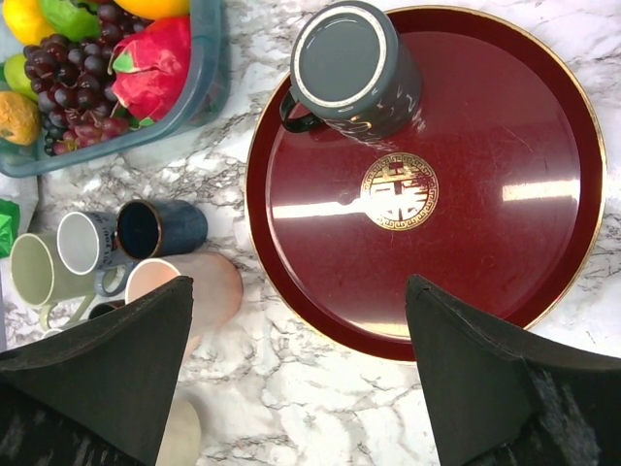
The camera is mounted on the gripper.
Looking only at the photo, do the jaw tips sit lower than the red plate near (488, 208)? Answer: Yes.
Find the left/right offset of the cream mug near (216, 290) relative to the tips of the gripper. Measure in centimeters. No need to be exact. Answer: Estimate: 9 cm left.
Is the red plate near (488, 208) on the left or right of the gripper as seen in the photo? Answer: For the red plate near (488, 208), it's right.
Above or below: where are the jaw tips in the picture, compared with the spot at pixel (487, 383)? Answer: In the picture, the jaw tips are above the spot at pixel (487, 383).
